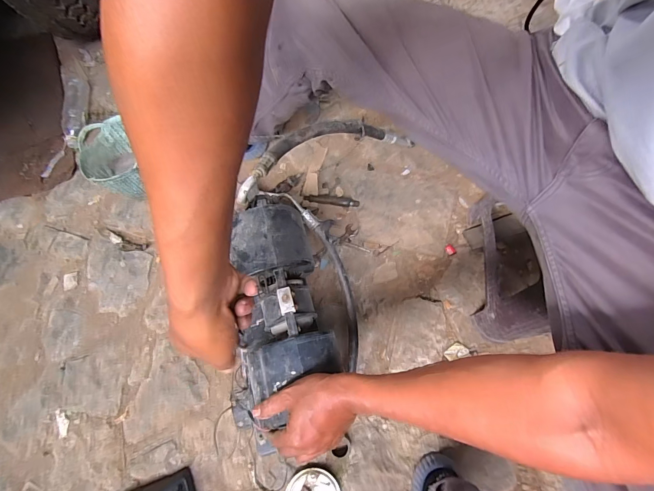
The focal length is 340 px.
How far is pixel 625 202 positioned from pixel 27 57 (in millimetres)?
1448

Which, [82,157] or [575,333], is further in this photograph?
[82,157]

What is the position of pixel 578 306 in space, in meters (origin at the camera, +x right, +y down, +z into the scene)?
(0.247, 0.060, 0.336)

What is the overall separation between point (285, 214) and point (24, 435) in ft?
2.408

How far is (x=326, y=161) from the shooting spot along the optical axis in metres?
0.864

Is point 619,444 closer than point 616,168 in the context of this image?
Yes

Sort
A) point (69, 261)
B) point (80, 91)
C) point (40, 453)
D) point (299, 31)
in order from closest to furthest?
1. point (299, 31)
2. point (40, 453)
3. point (69, 261)
4. point (80, 91)

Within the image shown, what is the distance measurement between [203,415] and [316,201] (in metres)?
0.525

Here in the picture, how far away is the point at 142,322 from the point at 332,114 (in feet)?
2.261

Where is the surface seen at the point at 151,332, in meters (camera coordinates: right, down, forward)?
(-0.390, 0.194, 0.760)

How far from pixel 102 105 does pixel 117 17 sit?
1.017m

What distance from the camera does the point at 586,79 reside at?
12.79 inches

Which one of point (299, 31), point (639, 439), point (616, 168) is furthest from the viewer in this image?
point (299, 31)

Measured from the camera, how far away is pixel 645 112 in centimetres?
22.5

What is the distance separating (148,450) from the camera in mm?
691

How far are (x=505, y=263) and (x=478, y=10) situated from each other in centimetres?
75.7

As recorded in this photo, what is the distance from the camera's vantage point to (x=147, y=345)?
29.44 inches

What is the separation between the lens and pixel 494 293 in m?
0.663

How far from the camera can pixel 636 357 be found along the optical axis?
252mm

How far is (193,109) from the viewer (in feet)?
0.556

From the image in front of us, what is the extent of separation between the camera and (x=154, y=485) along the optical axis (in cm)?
65.5

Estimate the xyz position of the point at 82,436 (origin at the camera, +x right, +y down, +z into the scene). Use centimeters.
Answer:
(-50.2, 39.2, 70.5)

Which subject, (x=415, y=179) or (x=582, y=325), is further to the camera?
(x=415, y=179)
